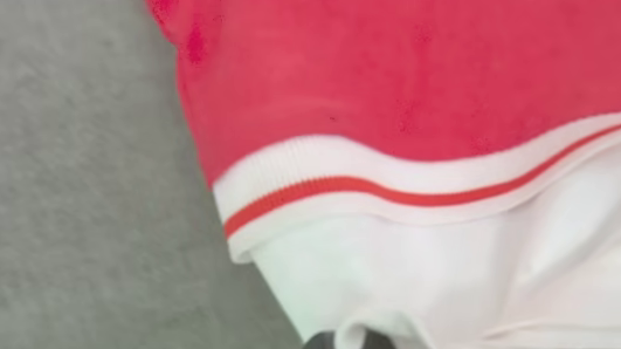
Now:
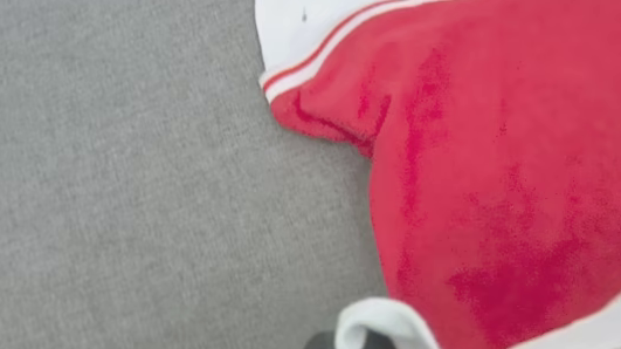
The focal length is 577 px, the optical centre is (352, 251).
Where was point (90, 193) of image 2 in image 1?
out of view
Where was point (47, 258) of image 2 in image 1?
out of view
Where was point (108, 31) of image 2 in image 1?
out of view
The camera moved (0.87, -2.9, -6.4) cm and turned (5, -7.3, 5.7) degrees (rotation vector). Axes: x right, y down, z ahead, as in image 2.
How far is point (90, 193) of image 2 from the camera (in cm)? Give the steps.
Match in image 1: out of view, so can't triangulate
Depth by eye ≈ 25.8 cm
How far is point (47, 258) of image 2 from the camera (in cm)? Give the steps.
Match in image 1: out of view, so can't triangulate
Depth by eye ≈ 25.1 cm
